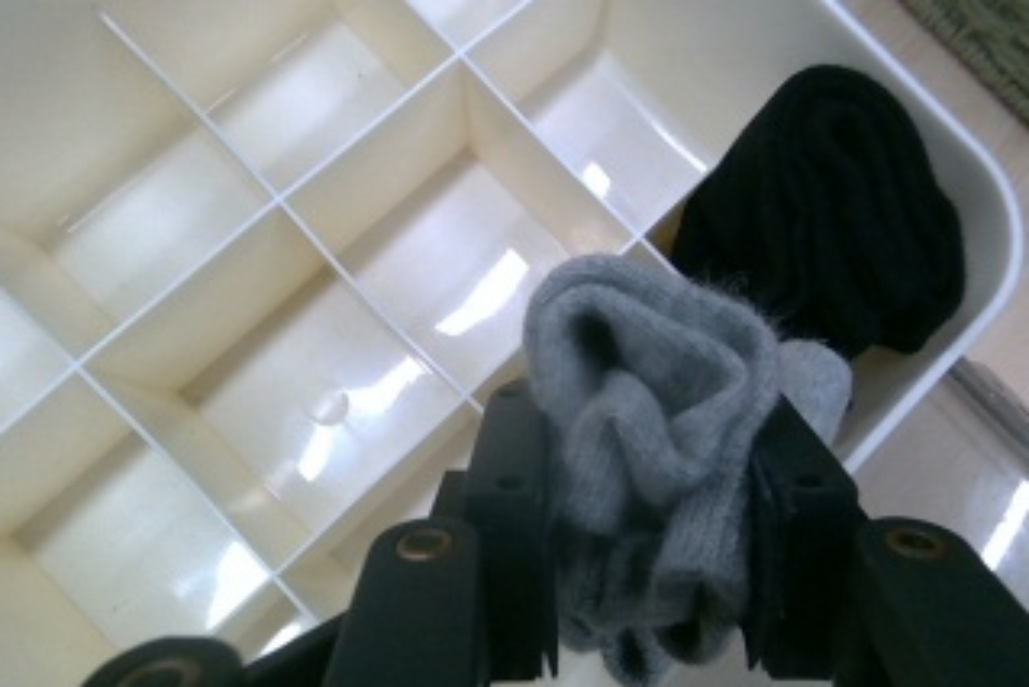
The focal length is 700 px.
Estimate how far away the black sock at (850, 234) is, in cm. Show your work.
Real span ≈ 6.0 cm
Endpoints: (737, 141), (949, 316)
Span in the image = √((949 - 737)² + (316 - 141)²) = 275 px
Depth = focal length × real span / span in the image = 700 × 6.0 / 275 = 15.3 cm
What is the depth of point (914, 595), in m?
0.062
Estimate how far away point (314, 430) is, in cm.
20.2
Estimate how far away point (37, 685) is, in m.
0.156
